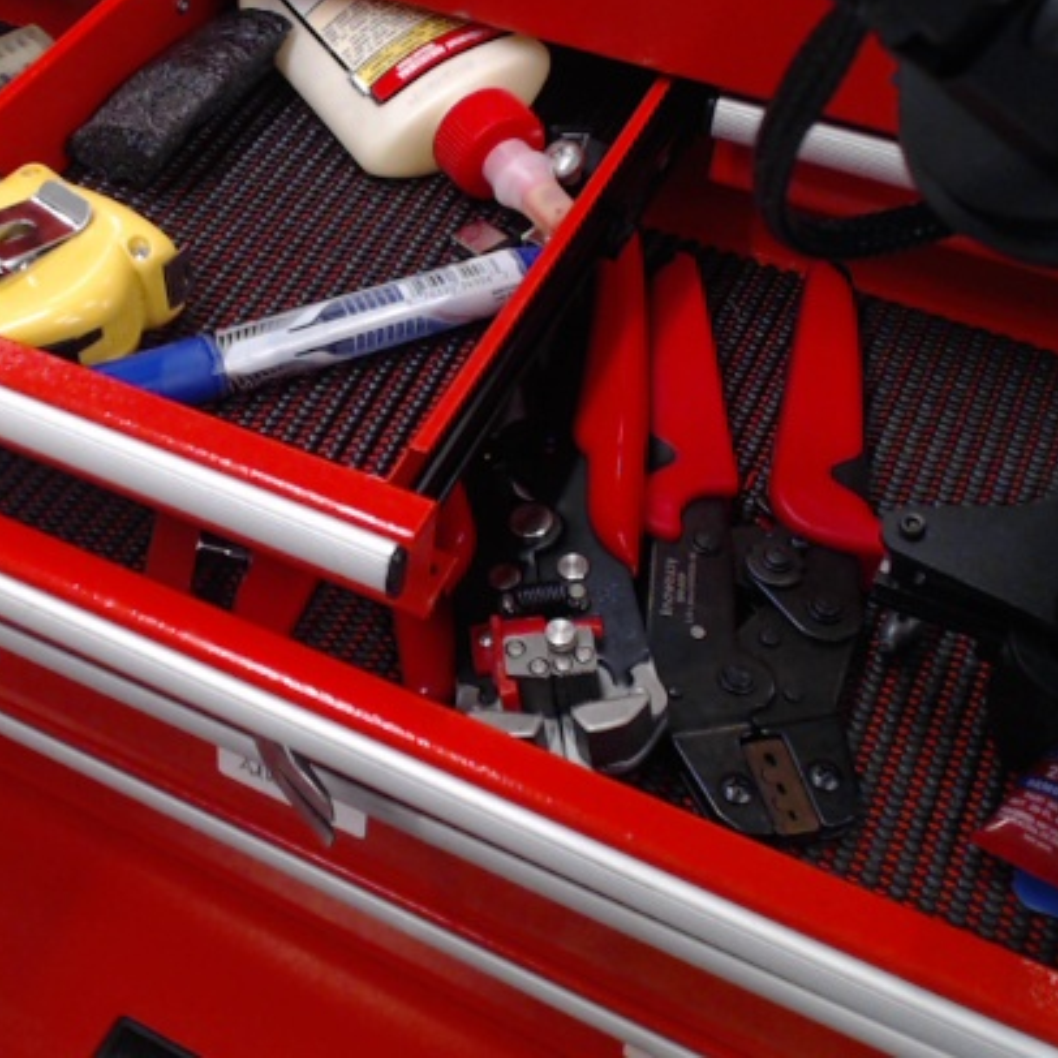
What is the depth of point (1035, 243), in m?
0.182
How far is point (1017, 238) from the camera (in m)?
0.184
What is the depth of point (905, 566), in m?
0.347
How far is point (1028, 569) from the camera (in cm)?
32.9
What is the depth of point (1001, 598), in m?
0.327
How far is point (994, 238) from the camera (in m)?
0.186
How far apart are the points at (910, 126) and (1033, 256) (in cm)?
2.5
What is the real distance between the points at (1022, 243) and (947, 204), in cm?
1.1
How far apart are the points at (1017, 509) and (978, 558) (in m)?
0.016
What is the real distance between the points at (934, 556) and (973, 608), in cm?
2.1
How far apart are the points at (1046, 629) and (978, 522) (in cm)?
2.8
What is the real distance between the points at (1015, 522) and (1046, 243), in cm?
17.3
